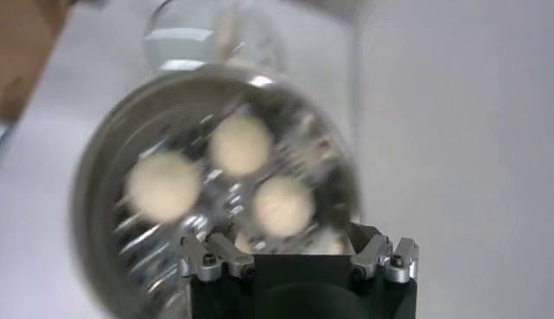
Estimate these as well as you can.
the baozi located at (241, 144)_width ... 7.8 cm
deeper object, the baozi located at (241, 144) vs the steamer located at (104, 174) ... the baozi
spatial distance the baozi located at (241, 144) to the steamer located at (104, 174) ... 15.3 cm
